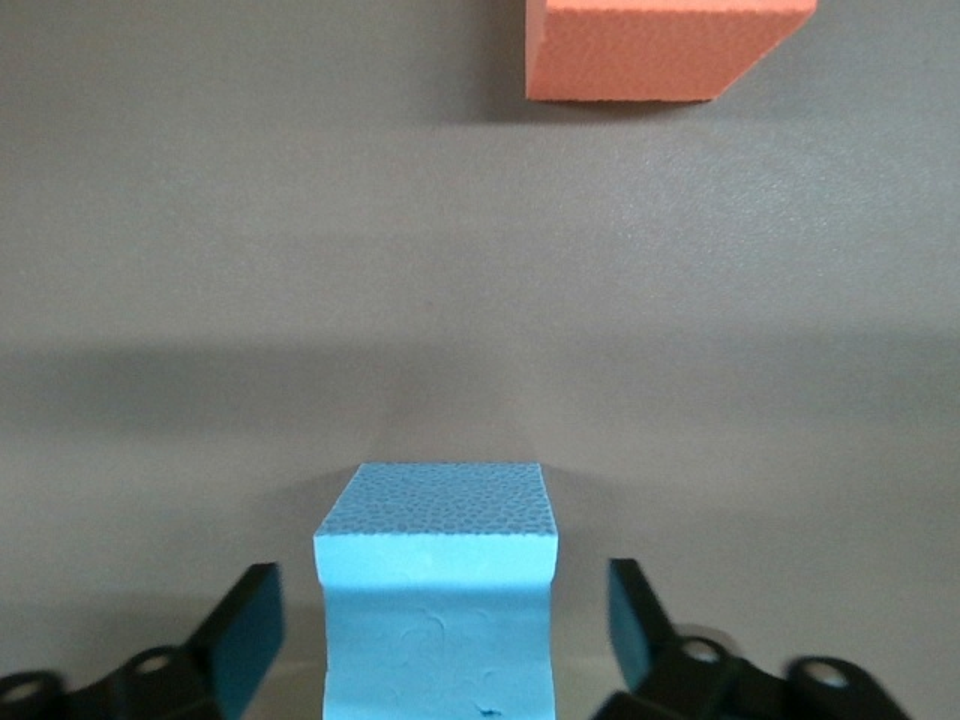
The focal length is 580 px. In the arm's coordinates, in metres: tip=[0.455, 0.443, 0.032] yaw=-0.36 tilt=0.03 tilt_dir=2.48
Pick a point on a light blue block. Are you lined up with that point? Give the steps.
Light blue block: pixel (435, 600)
Where the gripper would land: (445, 573)
Error right in the image ~ 0.000 m
Error up in the image ~ 0.006 m, after correcting for the viewing angle (in raw pixels, the point is below the landing spot)
Image right, in the arm's axes = (cos(yaw), sin(yaw)) = (cos(-0.36), sin(-0.36)) = (0.936, -0.352)
Image up, in the arm's axes = (-sin(yaw), cos(yaw)) = (0.352, 0.936)
Move = error right * image right + error up * image up = 0.000 * (0.936, -0.352) + 0.006 * (0.352, 0.936) = (0.002, 0.006) m
Target = tip + move = (0.455, 0.443) + (0.002, 0.006) = (0.457, 0.449) m
Distance to move = sqrt(0.002**2 + 0.006**2) = 0.006 m
Lined up (within 0.02 m)? 0.006 < 0.02, so yes
